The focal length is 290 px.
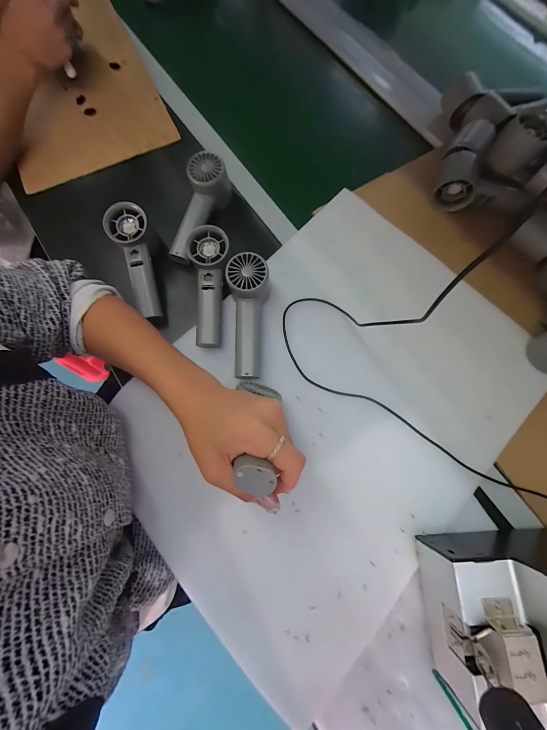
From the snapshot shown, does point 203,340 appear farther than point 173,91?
No

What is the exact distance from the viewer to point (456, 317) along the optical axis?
0.382m

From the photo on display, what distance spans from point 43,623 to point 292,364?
0.314m

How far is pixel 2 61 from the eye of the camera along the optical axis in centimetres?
48.1

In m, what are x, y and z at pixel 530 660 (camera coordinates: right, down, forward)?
(0.200, 0.229, 0.228)

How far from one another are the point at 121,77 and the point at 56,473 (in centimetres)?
70.5

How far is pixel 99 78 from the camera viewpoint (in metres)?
0.552

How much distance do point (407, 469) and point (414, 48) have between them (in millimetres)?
1125

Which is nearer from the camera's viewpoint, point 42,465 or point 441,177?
point 42,465

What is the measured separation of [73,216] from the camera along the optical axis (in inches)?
19.24

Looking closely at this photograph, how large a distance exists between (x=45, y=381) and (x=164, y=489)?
0.595ft

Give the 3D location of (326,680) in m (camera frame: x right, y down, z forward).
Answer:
(0.053, 0.314, 0.292)

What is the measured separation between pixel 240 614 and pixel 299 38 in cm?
97.5

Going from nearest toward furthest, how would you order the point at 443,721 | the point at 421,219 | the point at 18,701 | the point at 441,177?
1. the point at 18,701
2. the point at 443,721
3. the point at 441,177
4. the point at 421,219

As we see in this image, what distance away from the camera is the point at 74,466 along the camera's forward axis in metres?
0.262

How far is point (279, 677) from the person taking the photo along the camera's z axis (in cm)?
29.1

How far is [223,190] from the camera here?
1.478 ft

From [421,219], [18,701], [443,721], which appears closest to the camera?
[18,701]

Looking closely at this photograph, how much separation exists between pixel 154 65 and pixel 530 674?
37.44 inches

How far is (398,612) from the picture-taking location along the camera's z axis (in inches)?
12.62

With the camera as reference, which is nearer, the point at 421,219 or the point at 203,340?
the point at 203,340

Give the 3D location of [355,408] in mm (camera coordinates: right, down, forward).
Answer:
(104, 55, 371)

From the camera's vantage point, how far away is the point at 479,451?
0.361 m
